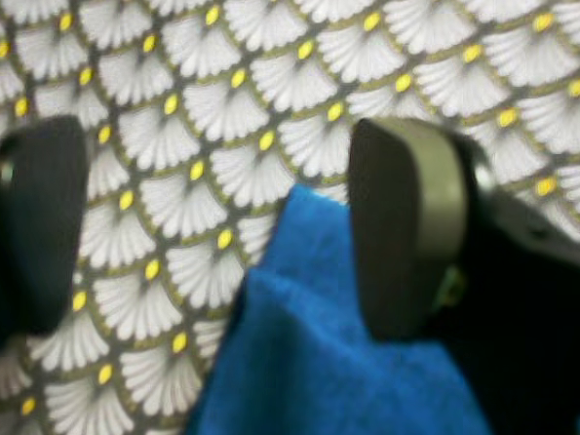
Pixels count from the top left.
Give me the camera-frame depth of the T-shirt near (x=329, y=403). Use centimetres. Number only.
17.8
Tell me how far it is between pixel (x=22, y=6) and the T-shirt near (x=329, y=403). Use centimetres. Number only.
19.2
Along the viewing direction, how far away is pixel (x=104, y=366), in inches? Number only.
7.2
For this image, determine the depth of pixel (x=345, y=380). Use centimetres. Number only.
18.0
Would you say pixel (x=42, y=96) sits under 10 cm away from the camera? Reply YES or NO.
NO
